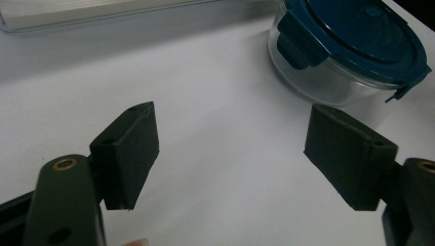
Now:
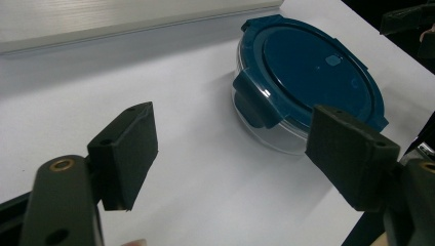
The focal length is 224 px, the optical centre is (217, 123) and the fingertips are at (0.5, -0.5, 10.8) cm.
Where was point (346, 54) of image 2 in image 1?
[383, 7]
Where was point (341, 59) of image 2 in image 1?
[380, 11]
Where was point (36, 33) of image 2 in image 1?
[51, 7]
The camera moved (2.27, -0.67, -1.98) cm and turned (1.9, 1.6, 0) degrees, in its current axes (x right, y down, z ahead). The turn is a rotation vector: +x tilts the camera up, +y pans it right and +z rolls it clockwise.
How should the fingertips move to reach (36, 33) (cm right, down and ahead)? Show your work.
Match in image 1: (51, 7)
Lens distortion: small
Without the rotation = (51, 7) rotated by (-1.9, -1.6, 0) degrees = (44, 14)
Shift in y = 14 - 33 = -19 px
Pixels from centre = 14 - 123 = -109 px
Depth = (focal length · move down - pixels from centre · move ahead) / shift = (224 · (-0.67) - (-109) · (-1.98)) / (-19) = (-150.08 - 215.82) / (-19) = -365.9 / (-19) = 19.3 cm
Right of the camera ≈ -15.8 cm
Down from the camera ≈ -7.9 cm
From the fingertips = (right, down, depth) - fingertips = (-15.8, -7.9, 19.3) - (0.5, -0.5, 10.8) = (-16.3, -7.4, 8.5) cm
Between the fingers? no
